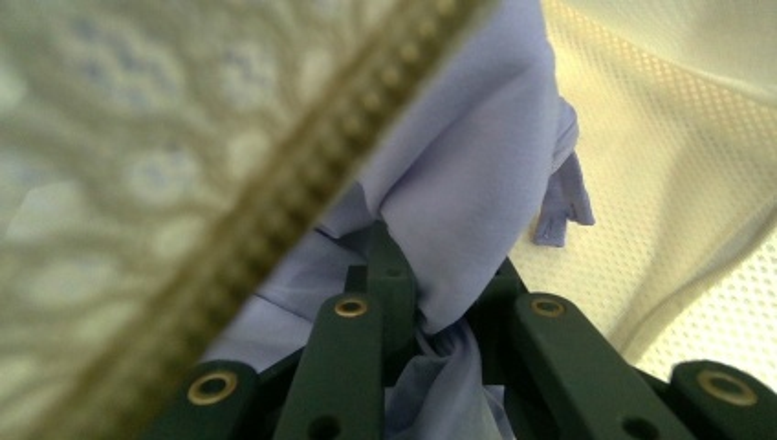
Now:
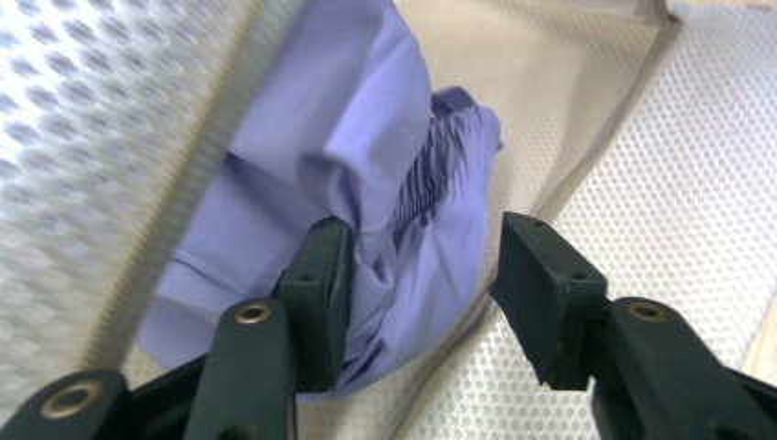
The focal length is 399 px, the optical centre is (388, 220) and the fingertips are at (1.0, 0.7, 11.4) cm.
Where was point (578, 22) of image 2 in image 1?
[686, 92]
